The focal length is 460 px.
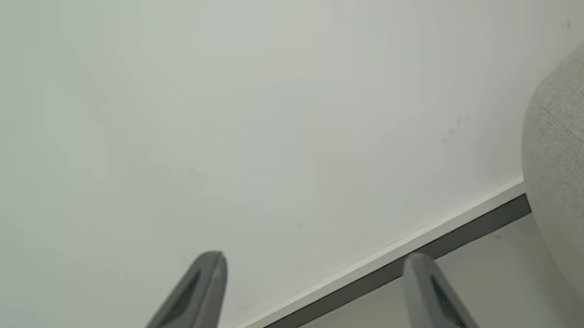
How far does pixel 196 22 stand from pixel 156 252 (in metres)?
0.392

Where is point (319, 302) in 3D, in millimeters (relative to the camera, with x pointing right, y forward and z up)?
(49, 827, -261)

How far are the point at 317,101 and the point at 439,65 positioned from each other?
0.573 feet

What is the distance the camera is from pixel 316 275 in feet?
2.637

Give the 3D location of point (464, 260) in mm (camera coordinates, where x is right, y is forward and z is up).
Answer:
(293, 738, -163)

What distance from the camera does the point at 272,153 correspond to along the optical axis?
2.303ft

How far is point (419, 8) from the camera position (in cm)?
60.5

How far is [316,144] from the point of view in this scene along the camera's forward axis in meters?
0.694

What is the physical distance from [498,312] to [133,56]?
62.6 centimetres

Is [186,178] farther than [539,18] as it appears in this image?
Yes

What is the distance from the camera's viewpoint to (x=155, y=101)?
67.7cm

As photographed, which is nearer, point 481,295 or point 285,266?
point 481,295

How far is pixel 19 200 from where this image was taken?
760 millimetres

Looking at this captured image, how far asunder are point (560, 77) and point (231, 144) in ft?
1.481

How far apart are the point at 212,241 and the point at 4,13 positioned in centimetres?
42.6

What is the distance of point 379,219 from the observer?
747 millimetres

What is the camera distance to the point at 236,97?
66.8cm

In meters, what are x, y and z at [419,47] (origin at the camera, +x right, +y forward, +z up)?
(0.170, 0.626, 0.154)

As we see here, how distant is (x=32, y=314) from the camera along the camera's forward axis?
0.875 m

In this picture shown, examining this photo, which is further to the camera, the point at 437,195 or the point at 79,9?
the point at 437,195

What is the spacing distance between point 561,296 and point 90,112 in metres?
0.714
